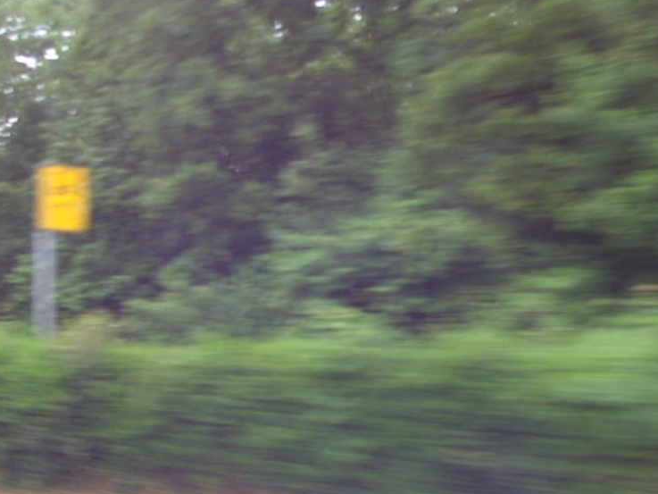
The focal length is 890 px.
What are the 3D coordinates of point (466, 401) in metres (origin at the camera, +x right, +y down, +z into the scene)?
(0.80, 0.88, 5.27)

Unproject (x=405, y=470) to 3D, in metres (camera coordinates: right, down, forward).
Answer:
(0.48, 1.36, 5.55)

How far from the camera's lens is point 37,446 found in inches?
301

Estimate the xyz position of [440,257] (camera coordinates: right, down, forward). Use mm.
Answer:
(1401, 149, 11637)

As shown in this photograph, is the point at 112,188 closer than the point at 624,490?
No

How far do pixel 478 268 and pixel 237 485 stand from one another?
649 cm

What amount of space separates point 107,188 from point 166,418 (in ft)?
41.2

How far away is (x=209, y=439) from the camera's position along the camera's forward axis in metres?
6.61

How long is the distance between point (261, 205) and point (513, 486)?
1218 cm

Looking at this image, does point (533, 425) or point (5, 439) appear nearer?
point (533, 425)

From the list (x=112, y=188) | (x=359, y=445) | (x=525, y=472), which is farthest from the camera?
(x=112, y=188)

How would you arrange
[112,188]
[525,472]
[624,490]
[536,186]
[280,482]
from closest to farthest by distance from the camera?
[624,490]
[525,472]
[280,482]
[536,186]
[112,188]

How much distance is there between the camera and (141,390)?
7048mm

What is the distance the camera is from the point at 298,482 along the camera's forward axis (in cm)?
605

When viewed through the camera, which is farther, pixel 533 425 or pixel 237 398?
pixel 237 398

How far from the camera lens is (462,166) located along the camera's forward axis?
12264mm

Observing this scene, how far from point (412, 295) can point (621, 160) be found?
3.00 m

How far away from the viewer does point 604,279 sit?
11.3 meters

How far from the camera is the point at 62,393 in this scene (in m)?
7.54

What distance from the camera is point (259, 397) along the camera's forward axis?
6.22m

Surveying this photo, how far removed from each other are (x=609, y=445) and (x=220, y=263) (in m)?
12.6

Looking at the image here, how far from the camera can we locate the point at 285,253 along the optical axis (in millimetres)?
14593

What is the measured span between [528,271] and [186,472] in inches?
255
